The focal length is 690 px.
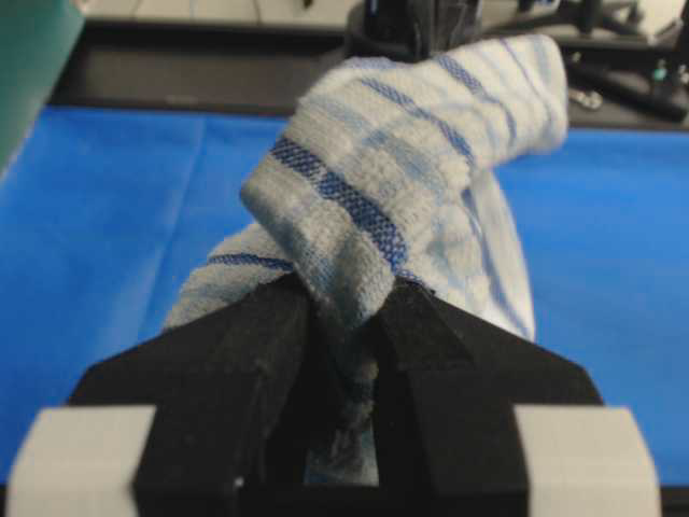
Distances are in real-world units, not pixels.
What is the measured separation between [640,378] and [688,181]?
0.25 m

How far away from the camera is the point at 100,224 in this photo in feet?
1.97

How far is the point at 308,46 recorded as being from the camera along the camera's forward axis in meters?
0.83

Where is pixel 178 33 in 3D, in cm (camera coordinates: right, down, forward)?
(-19.0, -27.1, 84.2)

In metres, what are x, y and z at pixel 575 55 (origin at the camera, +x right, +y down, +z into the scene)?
(0.289, -0.236, 0.812)

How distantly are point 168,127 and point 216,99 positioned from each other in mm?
74

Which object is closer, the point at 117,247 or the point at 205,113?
the point at 117,247

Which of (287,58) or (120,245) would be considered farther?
(287,58)

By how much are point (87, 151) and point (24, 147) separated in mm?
66

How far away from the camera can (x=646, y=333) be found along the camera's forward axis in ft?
1.68

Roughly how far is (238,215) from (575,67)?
0.45 metres

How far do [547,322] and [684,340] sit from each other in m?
0.10

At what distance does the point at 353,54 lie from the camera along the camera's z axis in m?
0.68

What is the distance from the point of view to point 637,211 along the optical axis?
610 millimetres

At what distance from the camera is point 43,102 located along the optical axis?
0.73 metres

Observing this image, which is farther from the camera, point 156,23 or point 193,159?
point 156,23

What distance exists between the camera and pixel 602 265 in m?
0.56

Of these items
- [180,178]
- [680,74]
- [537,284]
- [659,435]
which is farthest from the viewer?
[680,74]

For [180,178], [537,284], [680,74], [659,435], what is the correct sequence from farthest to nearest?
[680,74] > [180,178] > [537,284] > [659,435]

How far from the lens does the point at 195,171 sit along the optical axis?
0.65 meters

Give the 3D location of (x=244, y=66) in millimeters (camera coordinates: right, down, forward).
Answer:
(-102, -219, 800)

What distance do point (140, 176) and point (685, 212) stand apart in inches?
19.64

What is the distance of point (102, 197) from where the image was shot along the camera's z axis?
62.6 cm
